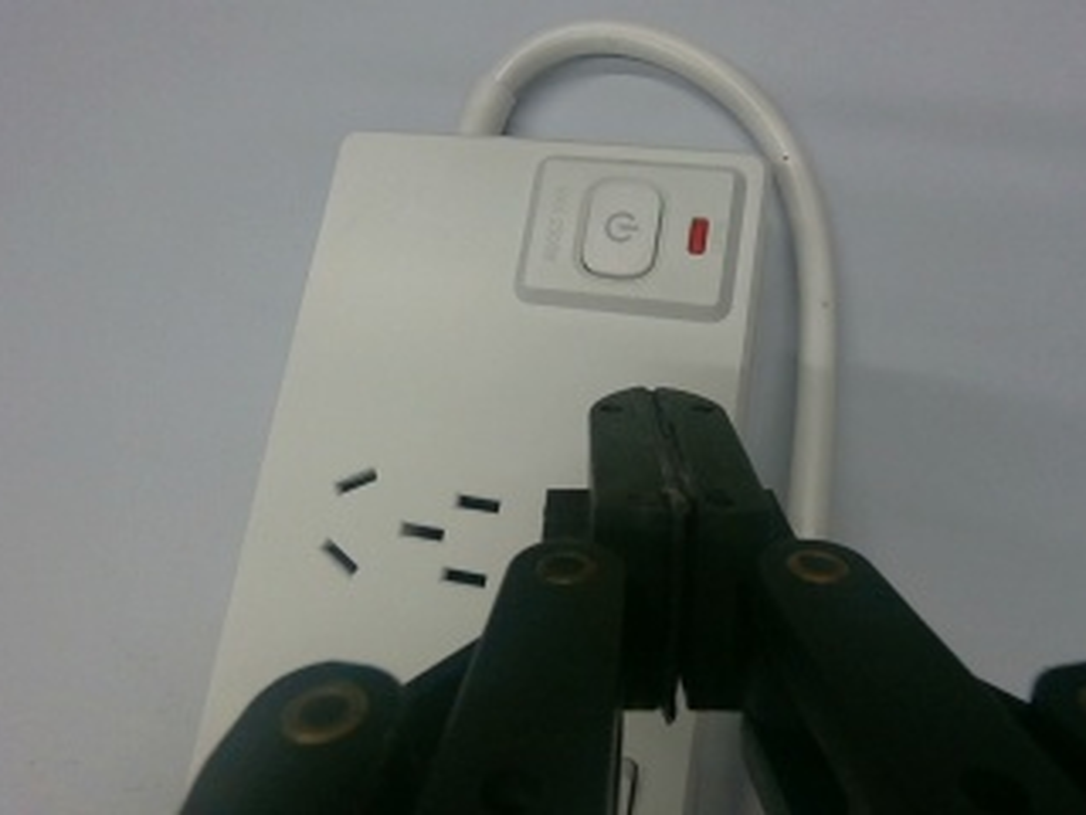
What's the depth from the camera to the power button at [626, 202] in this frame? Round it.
I'd estimate 13 centimetres.

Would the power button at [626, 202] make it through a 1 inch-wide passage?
yes

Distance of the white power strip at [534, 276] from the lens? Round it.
Estimated at 13 centimetres.

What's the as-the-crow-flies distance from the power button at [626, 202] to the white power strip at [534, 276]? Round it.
Roughly 2 centimetres.

